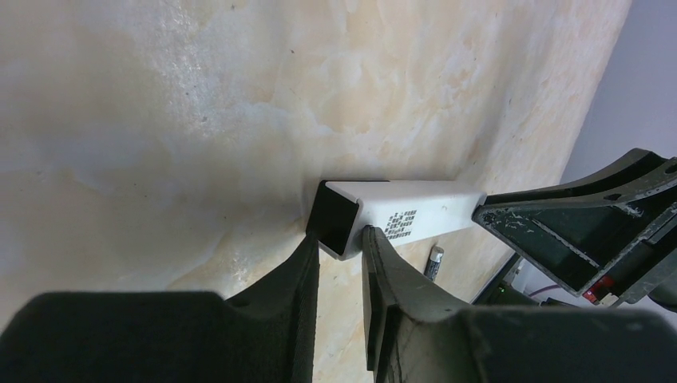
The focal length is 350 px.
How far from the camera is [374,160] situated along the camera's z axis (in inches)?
6.93

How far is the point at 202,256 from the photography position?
0.403 ft

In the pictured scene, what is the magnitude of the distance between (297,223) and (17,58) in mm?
103

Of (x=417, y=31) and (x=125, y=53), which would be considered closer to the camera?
(x=125, y=53)

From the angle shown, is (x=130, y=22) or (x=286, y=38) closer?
(x=130, y=22)

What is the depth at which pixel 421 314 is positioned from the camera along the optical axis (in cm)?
6.0

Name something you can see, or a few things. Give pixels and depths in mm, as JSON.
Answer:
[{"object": "dark battery", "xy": [435, 262], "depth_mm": 289}]

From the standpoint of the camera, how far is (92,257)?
95 mm

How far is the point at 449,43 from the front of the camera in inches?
7.20

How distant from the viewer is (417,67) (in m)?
0.17

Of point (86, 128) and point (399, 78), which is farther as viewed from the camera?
point (399, 78)

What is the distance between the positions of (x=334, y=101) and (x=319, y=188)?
0.124 ft

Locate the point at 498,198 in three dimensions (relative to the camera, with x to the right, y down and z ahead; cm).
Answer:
(11.2, 0.5, 25.0)

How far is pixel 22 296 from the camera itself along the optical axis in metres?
0.09

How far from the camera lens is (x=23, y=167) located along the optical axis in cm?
7.7

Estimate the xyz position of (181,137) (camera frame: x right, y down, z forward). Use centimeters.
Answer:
(-4.8, -1.6, 10.0)

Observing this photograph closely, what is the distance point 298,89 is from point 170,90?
0.04 metres

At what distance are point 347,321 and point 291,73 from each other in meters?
0.17
